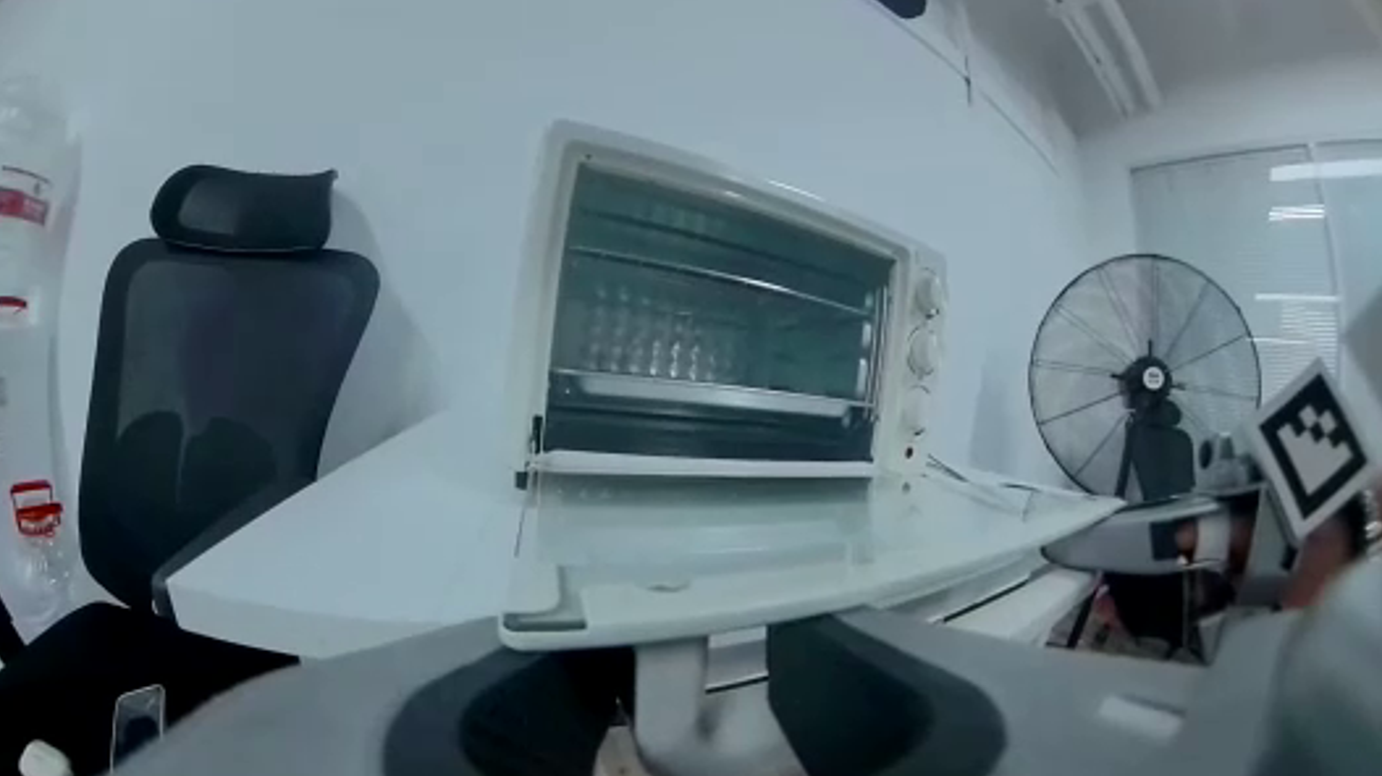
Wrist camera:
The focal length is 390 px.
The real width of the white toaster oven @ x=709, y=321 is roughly 24.0 centimeters.
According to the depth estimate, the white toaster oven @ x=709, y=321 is 33.6 centimeters from the camera.
